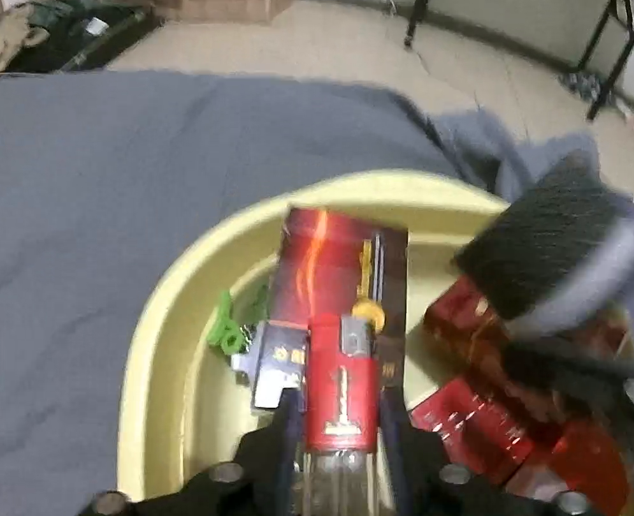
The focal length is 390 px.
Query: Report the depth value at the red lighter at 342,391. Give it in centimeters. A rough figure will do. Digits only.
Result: 12
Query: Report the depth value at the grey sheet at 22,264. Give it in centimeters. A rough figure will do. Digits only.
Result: 18
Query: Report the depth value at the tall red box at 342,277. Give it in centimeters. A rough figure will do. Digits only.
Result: 15
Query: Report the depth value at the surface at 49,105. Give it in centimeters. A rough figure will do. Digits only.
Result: 25
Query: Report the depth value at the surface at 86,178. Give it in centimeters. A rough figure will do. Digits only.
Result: 22
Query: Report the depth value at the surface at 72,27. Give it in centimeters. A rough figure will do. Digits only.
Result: 104
